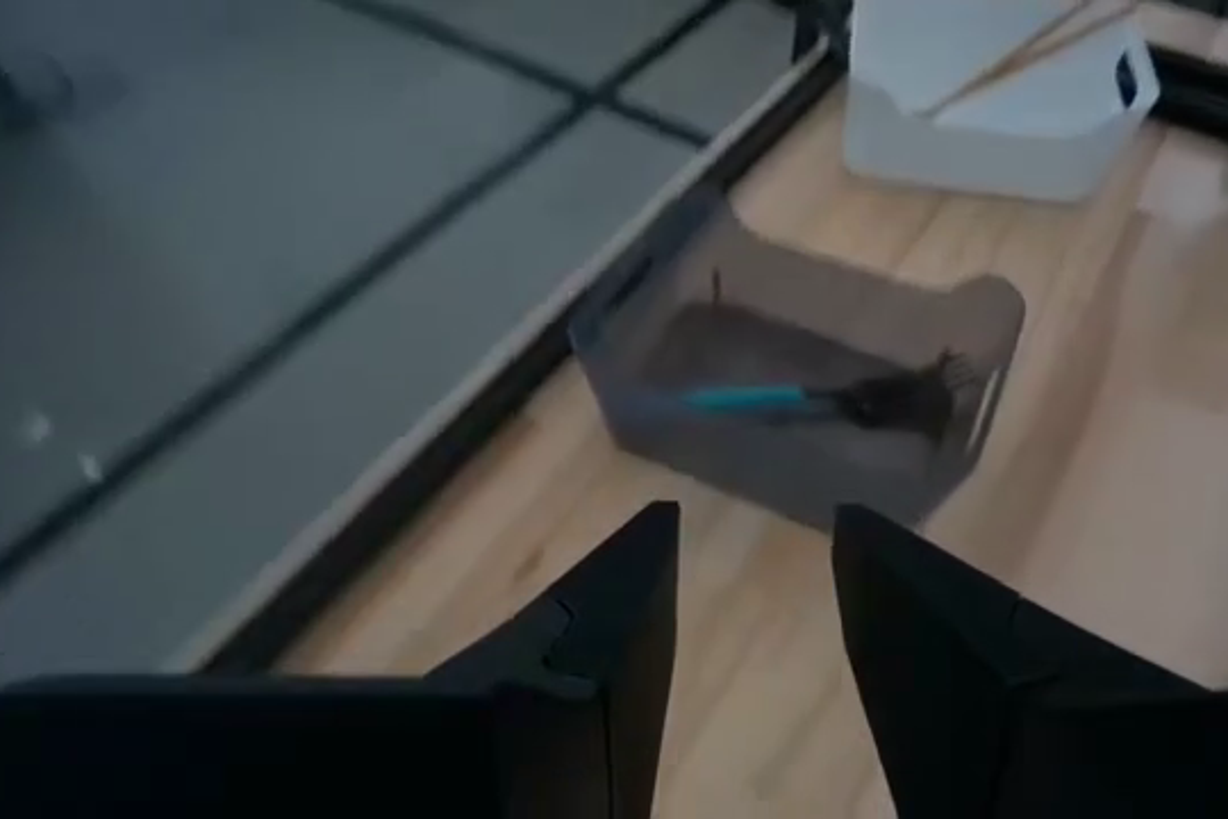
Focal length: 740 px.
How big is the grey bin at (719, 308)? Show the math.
Actual size ≈ 21.7 cm
Opposite edges: (581, 305), (988, 427)
Size in pixels = √((988 - 581)² + (427 - 305)²) = 425 px
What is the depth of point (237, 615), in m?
0.334
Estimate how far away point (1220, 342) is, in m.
0.448
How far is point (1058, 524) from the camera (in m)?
0.379
